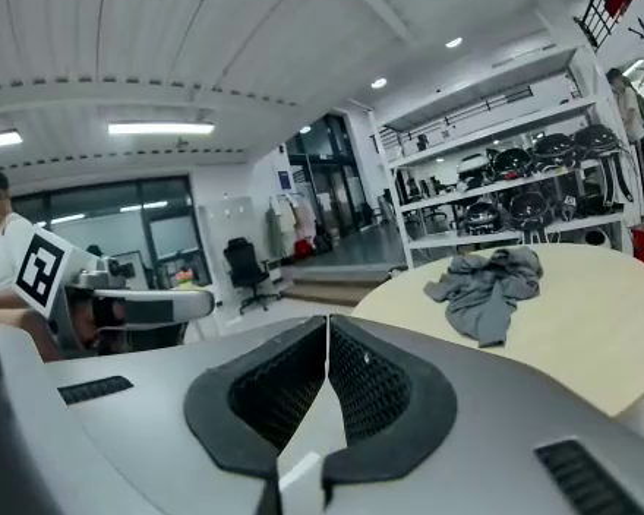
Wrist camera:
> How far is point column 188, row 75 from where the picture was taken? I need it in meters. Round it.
Roughly 1.55 m.
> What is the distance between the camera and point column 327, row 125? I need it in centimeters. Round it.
Around 559 cm.
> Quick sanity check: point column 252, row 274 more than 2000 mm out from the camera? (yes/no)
yes
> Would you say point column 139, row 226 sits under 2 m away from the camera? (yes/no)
no
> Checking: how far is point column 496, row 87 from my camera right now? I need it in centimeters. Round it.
Depth: 120 cm.
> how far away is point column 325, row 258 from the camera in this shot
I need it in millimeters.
I'd estimate 4370 mm.
